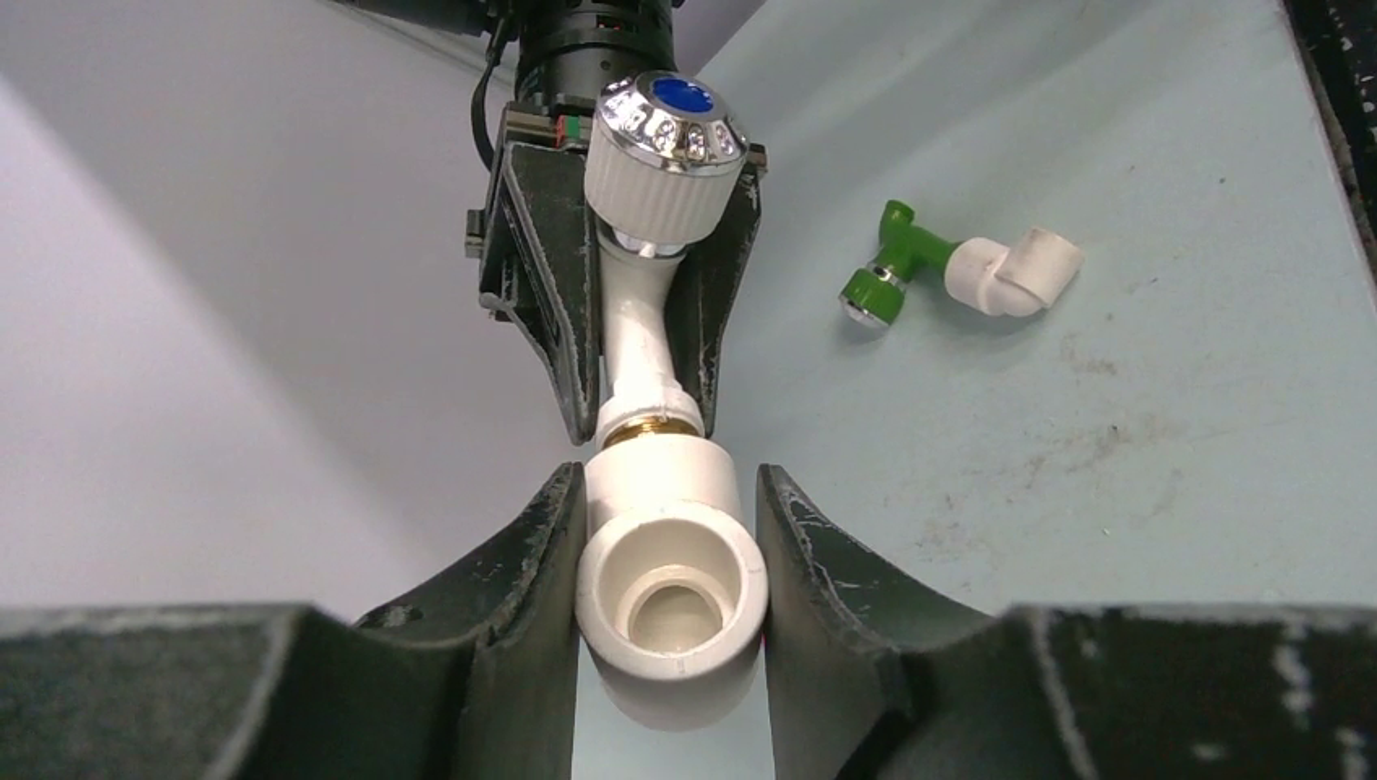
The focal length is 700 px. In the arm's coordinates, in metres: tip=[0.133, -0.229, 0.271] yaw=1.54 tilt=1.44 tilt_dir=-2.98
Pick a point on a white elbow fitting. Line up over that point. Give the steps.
White elbow fitting: pixel (1005, 280)
Where the gripper would land: (682, 474)
Gap right in the image ≈ -0.038 m (measured parallel to the ground, though from here the point appears right of the landing spot)
Gap up in the image ≈ 0.163 m
Image right, in the arm's axes = (cos(yaw), sin(yaw)) = (cos(1.54), sin(1.54)) = (0.031, 1.000)
Image up, in the arm's axes = (-sin(yaw), cos(yaw)) = (-1.000, 0.031)
Move = gap right · image right + gap up · image up = -0.038 · (0.031, 1.000) + 0.163 · (-1.000, 0.031) = (-0.164, -0.033) m
New position = tip + move = (0.133, -0.229) + (-0.164, -0.033) = (-0.031, -0.262) m
Length of the move = √((-0.164)² + (-0.033)²) = 0.167 m
Lined up before moving (within 0.02 m)? 0.167 ≥ 0.02, so no
